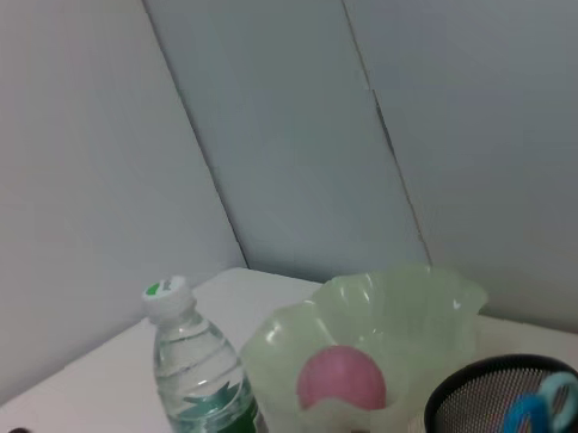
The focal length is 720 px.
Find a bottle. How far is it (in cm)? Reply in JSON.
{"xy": [198, 373], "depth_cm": 47.6}
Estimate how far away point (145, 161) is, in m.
0.947
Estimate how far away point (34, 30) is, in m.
0.865
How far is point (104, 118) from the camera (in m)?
0.915
